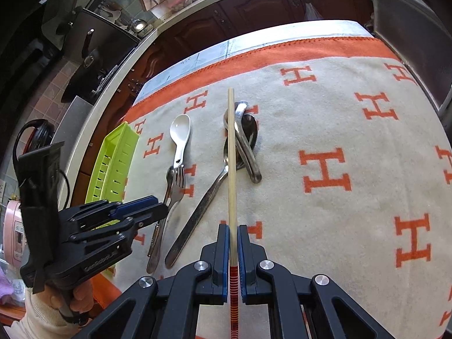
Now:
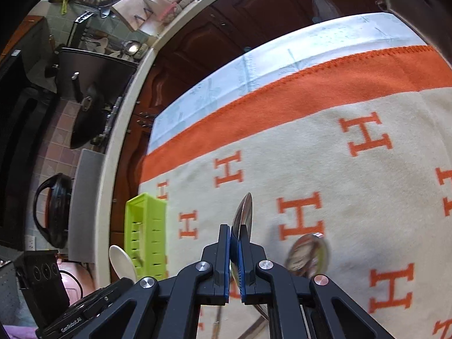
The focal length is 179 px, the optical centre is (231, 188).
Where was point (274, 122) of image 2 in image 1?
[236, 73]
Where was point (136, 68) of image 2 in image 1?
[138, 43]
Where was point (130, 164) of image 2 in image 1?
[112, 118]
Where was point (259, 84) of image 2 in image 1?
[233, 55]
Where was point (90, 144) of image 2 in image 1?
[81, 98]
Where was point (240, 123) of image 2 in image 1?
[212, 76]
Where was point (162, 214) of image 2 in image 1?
[133, 143]
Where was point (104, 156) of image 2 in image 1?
[92, 106]
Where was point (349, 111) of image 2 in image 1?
[289, 65]
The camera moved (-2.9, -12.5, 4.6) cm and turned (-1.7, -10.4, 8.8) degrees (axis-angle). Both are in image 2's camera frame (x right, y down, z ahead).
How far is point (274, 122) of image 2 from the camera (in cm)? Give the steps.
In image 1: (236, 73)
Lens distortion: too large to triangulate
Depth by eye ~ 20.3 cm
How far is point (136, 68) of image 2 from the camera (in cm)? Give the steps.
In image 1: (138, 43)
Lens distortion: too large to triangulate
Depth by eye ~ 62.5 cm
